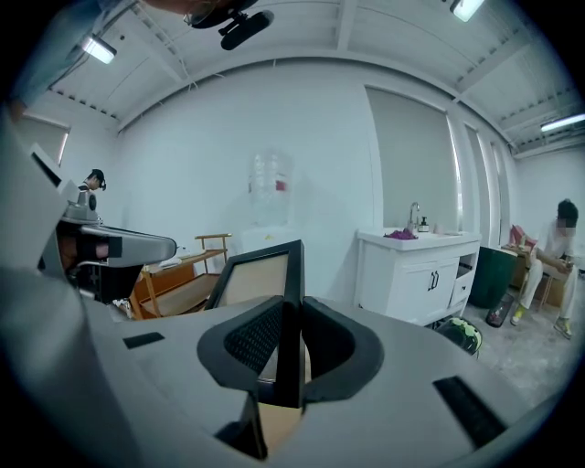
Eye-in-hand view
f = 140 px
Which has more distance from the camera: the spot at pixel (209, 141) or the white cabinet at (416, 270)?
(A) the white cabinet at (416, 270)
(B) the spot at pixel (209, 141)
(B)
Which has more distance from the camera: the spot at pixel (199, 297) or the spot at pixel (239, 253)?
(A) the spot at pixel (199, 297)
(B) the spot at pixel (239, 253)
(B)
How far away does the spot at pixel (326, 125) sit from the point where this was shot?
(A) 520 mm
(B) 259 mm
(C) 1046 mm
(C)
Depth estimate for the spot at pixel (347, 230), please.
(A) 3059 mm
(B) 2165 mm
(C) 1085 mm
(D) 1532 mm
(C)
How distant is the white cabinet at (416, 270) from the spot at pixel (347, 230)?
(A) 1144 mm
(B) 576 mm
(B)
How much distance separates the camera from the spot at pixel (361, 210)?
(A) 1504 mm
(B) 1069 mm
(B)
Work out how far the spot at pixel (389, 211) is from the camera's viewpoint.
(A) 572 mm
(B) 1095 mm
(C) 2095 mm
(D) 299 mm
(B)
